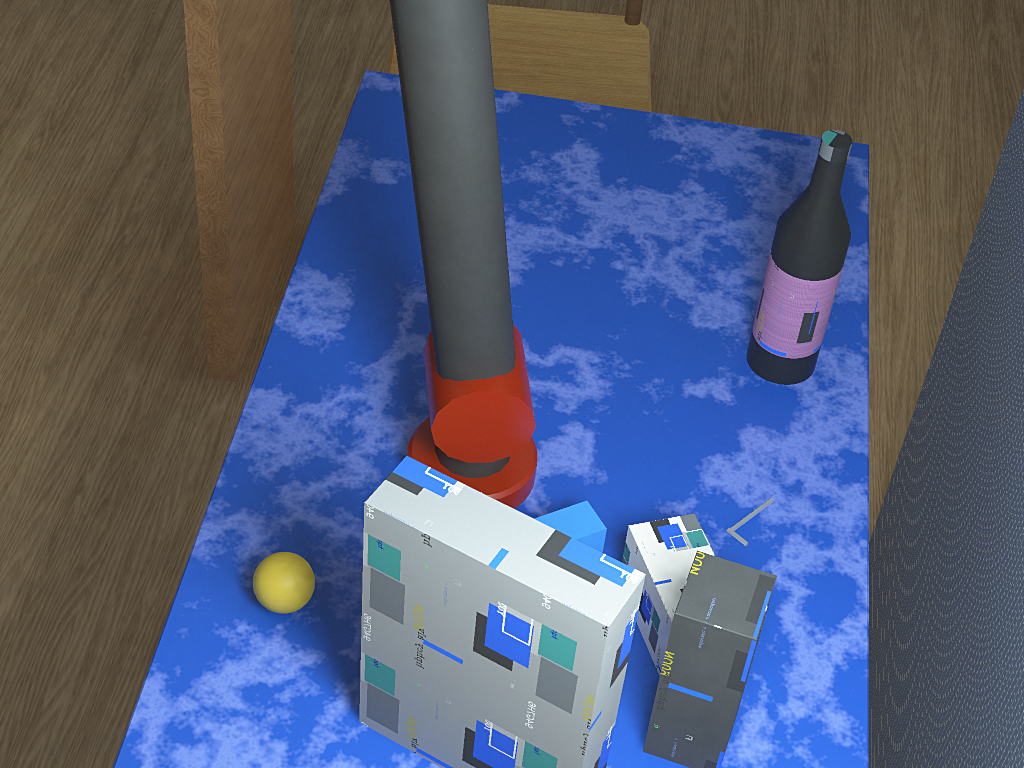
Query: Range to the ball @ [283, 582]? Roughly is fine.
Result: Around 1.6 m
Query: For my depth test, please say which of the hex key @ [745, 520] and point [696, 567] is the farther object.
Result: The hex key @ [745, 520]
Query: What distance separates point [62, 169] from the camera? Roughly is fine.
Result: Around 3.4 m
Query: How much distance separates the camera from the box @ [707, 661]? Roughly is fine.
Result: Around 1.4 m
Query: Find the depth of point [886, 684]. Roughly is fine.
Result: Around 2.4 m
